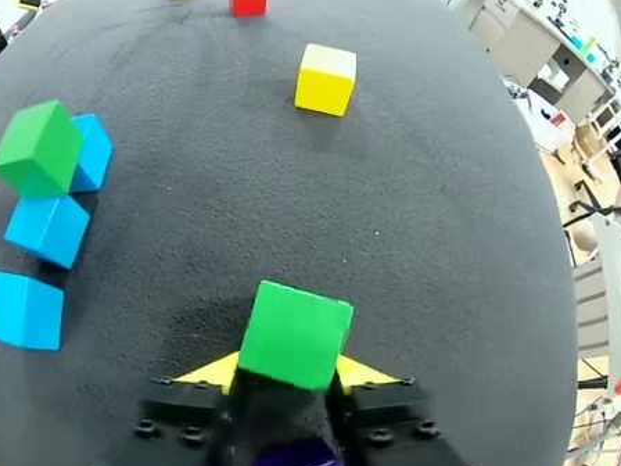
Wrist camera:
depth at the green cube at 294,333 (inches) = 3.5
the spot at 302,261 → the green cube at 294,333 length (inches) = 1.8
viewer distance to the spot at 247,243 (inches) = 5.1
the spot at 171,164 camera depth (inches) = 5.4
